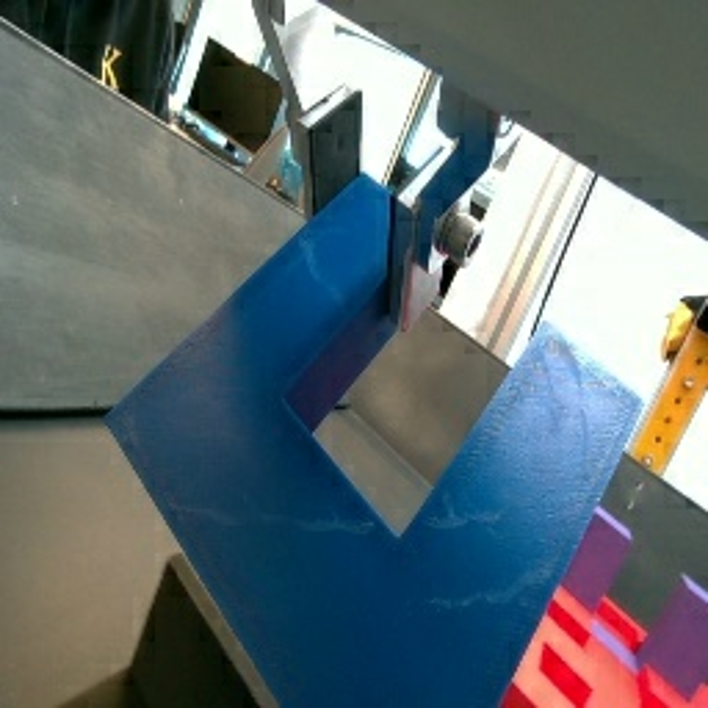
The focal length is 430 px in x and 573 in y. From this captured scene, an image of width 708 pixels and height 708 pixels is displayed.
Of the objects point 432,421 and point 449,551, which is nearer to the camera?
point 449,551

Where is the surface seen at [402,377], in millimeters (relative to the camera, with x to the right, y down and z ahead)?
(76, 24, 583)

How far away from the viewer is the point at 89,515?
0.752ft

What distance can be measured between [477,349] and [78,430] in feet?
1.46

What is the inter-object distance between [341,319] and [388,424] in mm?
464

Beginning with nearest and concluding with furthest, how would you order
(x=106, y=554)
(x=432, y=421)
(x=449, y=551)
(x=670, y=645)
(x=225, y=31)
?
(x=449, y=551), (x=106, y=554), (x=670, y=645), (x=432, y=421), (x=225, y=31)

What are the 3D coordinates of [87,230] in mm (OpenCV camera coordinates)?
(-188, -67, 310)

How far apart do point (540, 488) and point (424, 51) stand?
0.08 m

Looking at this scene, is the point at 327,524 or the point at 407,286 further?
the point at 407,286

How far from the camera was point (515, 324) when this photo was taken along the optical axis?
59.1cm

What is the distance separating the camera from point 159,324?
1.140 ft

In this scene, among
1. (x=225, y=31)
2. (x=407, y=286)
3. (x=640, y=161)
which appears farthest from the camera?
(x=225, y=31)

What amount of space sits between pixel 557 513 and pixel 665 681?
1.081 feet

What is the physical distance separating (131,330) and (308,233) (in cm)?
24.0

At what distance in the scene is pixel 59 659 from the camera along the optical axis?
0.556 feet

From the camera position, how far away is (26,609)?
17.7 centimetres

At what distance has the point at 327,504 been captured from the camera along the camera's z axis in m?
0.10

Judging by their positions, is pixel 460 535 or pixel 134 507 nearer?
pixel 460 535

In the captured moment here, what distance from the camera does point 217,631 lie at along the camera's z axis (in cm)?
15.2

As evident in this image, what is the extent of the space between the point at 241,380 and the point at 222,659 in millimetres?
83

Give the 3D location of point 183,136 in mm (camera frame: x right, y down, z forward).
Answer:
(-161, -162, 426)

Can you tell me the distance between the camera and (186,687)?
157mm

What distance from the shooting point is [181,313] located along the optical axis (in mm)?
370
